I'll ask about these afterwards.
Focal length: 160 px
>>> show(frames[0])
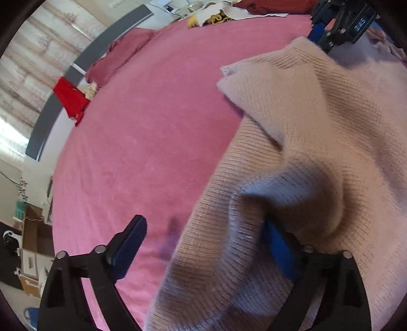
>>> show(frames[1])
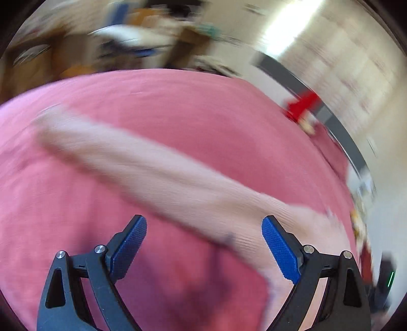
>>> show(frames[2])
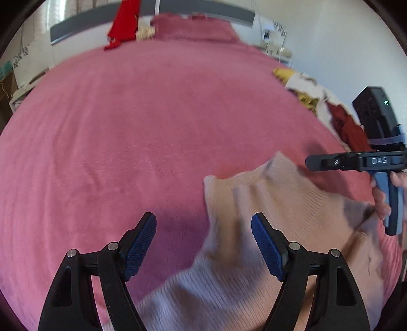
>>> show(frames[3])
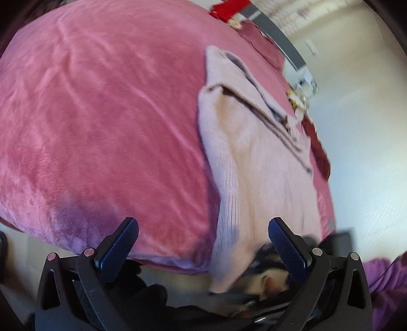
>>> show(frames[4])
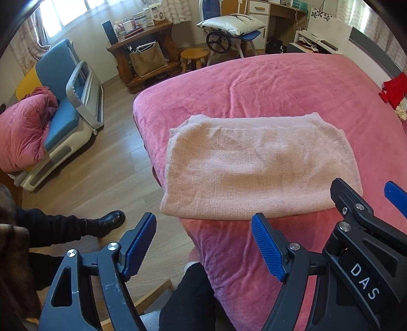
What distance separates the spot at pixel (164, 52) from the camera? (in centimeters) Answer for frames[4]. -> approx. 92.9 centimeters
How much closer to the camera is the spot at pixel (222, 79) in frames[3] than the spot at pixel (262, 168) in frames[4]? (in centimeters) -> 4.9 centimeters
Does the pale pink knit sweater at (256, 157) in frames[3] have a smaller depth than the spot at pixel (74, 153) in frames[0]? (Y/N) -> Y
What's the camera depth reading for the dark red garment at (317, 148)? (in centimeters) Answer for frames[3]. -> approx. 68.3 centimeters
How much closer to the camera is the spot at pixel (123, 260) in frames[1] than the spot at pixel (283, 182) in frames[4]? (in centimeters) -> 22.2 centimeters
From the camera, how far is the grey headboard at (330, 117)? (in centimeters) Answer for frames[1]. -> approx. 121.4 centimeters
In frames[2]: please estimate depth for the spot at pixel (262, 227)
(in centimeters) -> approx. 9.2 centimeters
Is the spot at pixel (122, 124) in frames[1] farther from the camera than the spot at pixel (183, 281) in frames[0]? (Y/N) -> Y
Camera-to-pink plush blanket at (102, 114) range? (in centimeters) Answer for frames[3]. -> approx. 13.0 centimeters
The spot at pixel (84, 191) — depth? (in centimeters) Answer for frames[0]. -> approx. 27.9 centimeters
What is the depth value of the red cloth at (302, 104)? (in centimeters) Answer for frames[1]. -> approx. 126.6 centimeters
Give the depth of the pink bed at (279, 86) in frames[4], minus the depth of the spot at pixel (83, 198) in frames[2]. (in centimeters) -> 28.3 centimeters
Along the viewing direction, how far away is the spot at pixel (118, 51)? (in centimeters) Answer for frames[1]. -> approx. 55.1 centimeters
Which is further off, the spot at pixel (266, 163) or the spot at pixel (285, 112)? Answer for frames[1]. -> the spot at pixel (285, 112)
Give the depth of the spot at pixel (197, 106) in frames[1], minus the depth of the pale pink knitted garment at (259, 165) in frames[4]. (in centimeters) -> 8.0 centimeters
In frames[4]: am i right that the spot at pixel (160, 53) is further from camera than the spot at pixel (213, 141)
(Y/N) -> Y
